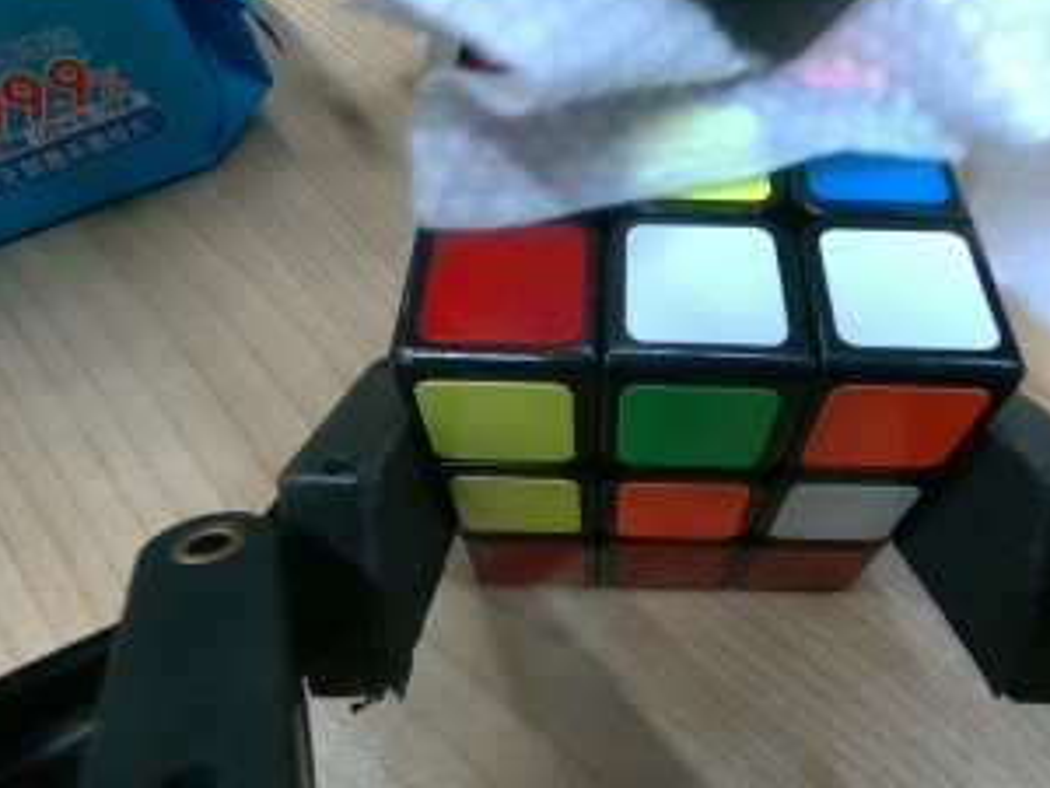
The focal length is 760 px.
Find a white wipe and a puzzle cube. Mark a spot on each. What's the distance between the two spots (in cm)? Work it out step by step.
White wipe: pixel (971, 106), depth ≈ 7.9 cm
Puzzle cube: pixel (698, 397), depth ≈ 6.6 cm
Offset across the image ≈ 4.3 cm
Depth offset = 7.9 - 6.6 = 1.3 cm
Straight-line distance = √(offset across the image² + depth offset²) = √(4.3² + 1.3²) = 4.5 cm
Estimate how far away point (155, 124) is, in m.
0.149
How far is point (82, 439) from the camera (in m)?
0.126
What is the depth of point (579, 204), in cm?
7.2
